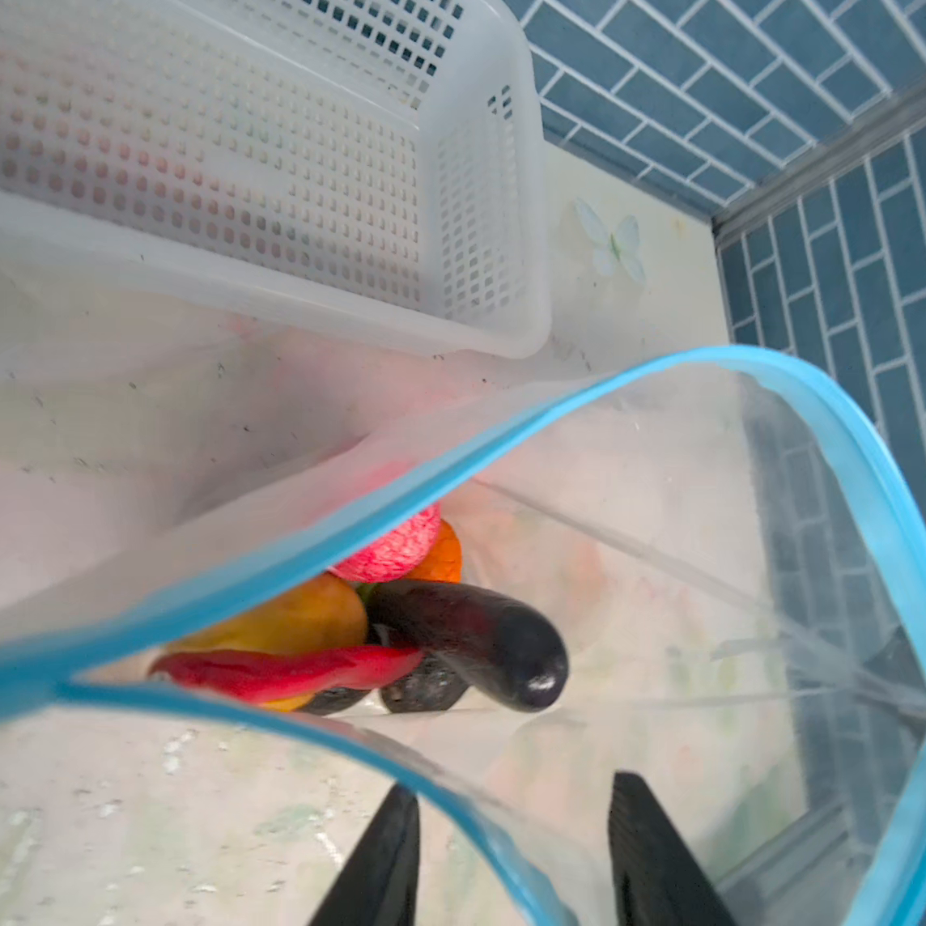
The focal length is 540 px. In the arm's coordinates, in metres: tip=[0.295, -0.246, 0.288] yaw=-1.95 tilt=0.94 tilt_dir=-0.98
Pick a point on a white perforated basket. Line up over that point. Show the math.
White perforated basket: pixel (256, 134)
Where the gripper would land: (202, 691)
Error right in the picture ≈ -0.013 m, after correcting for the viewing angle (in raw pixels, the point is right of the landing spot)
Error up in the picture ≈ 0.341 m
Picture right, in the arm's axes = (cos(yaw), sin(yaw)) = (cos(-1.95), sin(-1.95)) = (-0.370, -0.929)
Picture up, in the arm's axes = (-sin(yaw), cos(yaw)) = (0.929, -0.370)
Move = error right * picture right + error up * picture up = -0.013 * (-0.370, -0.929) + 0.341 * (0.929, -0.370) = (0.322, -0.114) m
New position = tip + move = (0.295, -0.246) + (0.322, -0.114) = (0.617, -0.360) m
Length of the move = sqrt(0.322^2 + (-0.114)^2) = 0.342 m
Already lined up (within 0.02 m)? 0.342 >= 0.02, so no
